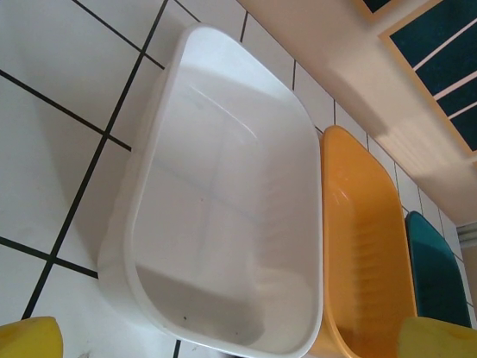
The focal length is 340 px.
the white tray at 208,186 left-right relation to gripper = left
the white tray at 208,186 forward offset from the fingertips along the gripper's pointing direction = 21.0 centimetres
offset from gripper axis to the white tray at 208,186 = 1.6 centimetres to the left and 4.4 centimetres down
